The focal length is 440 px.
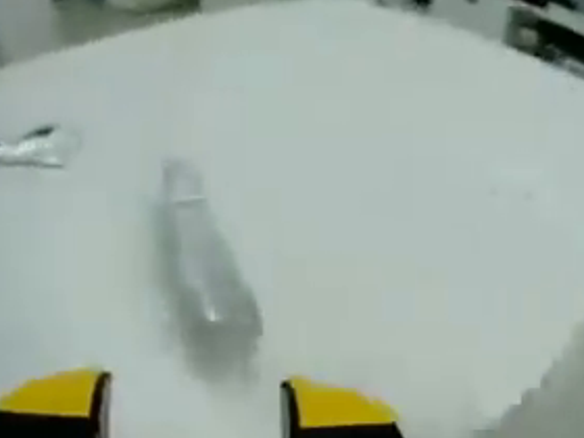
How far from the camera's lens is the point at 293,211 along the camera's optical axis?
277 mm

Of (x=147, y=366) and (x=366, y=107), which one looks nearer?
(x=147, y=366)

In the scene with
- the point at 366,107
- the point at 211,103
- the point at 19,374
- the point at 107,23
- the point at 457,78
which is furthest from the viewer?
the point at 107,23

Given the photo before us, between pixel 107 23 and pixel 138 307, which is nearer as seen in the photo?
pixel 138 307

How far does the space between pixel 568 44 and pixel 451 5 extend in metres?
0.839

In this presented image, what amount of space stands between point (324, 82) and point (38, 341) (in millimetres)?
382

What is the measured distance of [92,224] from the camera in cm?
23.9

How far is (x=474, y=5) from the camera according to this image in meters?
1.861

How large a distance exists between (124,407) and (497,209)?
0.929 ft

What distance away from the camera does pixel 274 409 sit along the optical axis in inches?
6.78

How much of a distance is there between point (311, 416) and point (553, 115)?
570 mm

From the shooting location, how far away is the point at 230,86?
41.7cm

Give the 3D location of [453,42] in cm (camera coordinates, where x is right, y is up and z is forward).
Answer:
(30.3, 30.2, 71.6)

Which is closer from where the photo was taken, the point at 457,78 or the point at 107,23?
the point at 457,78

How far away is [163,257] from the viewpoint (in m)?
0.228

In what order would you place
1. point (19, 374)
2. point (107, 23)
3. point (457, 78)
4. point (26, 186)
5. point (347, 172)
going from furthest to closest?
point (107, 23) → point (457, 78) → point (347, 172) → point (26, 186) → point (19, 374)

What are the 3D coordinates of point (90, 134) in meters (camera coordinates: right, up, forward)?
(-0.156, 0.065, 0.316)

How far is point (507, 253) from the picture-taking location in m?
0.275

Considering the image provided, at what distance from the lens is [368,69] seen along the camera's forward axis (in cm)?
51.6

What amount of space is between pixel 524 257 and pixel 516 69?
0.519m

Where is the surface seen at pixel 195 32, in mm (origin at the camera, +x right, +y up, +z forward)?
(-126, 255, 555)

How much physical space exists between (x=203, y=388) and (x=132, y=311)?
2.09 inches

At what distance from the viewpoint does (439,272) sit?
252 mm
